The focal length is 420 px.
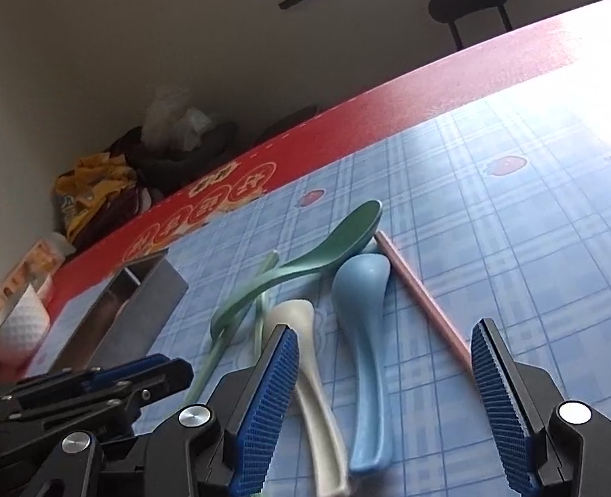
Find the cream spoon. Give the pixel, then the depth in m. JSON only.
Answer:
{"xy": [314, 395], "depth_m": 0.192}

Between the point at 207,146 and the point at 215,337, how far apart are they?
0.98 metres

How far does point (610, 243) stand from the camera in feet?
0.52

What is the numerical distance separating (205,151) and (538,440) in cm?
119.0

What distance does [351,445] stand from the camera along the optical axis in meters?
0.17

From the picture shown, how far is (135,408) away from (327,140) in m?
0.38

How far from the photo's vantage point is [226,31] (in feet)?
3.90

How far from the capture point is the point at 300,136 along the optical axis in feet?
1.83

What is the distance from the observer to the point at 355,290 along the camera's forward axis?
21.6cm

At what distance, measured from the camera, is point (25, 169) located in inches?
40.62

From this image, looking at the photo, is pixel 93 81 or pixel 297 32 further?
pixel 93 81

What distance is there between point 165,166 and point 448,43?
2.951 feet

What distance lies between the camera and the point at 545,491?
0.06 m

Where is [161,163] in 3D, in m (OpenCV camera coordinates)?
(-0.412, -0.231, 1.122)

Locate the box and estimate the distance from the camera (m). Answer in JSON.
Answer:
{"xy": [131, 320], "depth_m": 0.324}

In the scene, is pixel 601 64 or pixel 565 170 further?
pixel 601 64

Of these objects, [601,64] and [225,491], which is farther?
[601,64]

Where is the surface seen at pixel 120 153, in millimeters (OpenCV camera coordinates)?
(-575, -279, 1173)

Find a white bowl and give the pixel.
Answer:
[19,327]

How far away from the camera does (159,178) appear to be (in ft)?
3.71
